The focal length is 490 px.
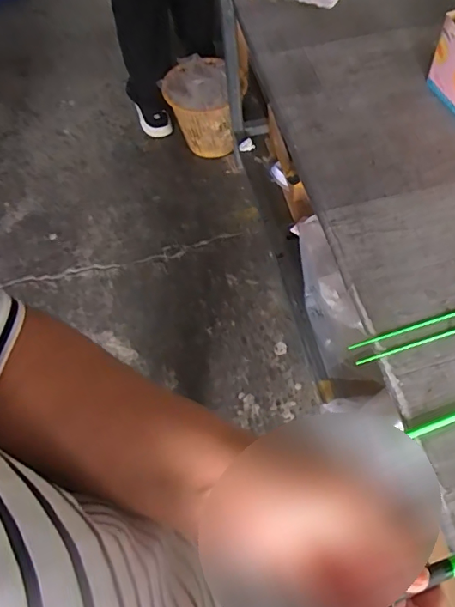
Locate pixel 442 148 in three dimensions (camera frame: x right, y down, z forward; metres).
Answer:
(0.333, -0.240, 0.701)

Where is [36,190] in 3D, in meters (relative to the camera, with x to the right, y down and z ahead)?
(-0.672, -0.415, 1.803)

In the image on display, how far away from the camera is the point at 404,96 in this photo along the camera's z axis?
2.485 ft

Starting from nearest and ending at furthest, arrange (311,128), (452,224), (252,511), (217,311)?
(252,511), (452,224), (311,128), (217,311)

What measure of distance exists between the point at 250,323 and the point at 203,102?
0.813 metres

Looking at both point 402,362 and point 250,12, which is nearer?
point 402,362

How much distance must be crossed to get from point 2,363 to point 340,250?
0.439 m

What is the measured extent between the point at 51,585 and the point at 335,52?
0.857 m

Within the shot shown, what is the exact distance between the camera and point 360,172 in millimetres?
688

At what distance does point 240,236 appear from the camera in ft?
5.283

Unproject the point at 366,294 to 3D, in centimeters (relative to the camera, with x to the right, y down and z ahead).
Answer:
(17.7, -1.3, 59.6)

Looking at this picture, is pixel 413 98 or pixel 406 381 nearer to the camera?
pixel 406 381

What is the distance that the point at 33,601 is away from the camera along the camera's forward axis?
0.584 feet

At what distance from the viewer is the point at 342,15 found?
2.812 feet

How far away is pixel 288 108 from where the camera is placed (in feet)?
2.496

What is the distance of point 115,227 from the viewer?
65.76 inches

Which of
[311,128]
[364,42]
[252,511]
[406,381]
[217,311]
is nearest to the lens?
[252,511]

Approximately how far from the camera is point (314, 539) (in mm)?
253

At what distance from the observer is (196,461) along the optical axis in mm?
274

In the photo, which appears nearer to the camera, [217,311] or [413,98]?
[413,98]

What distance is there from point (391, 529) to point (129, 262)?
1454 millimetres

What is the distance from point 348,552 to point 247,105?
75.33 inches

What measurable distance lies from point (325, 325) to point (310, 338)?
2.37 inches
